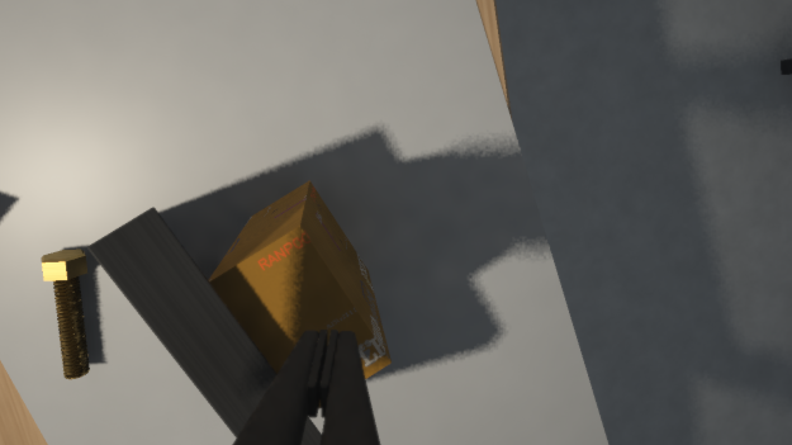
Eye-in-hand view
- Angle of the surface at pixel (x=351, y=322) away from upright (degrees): 90
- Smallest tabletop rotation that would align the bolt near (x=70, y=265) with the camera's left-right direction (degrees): 90
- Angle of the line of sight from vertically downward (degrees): 16
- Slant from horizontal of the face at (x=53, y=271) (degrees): 0
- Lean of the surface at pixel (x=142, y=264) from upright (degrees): 61
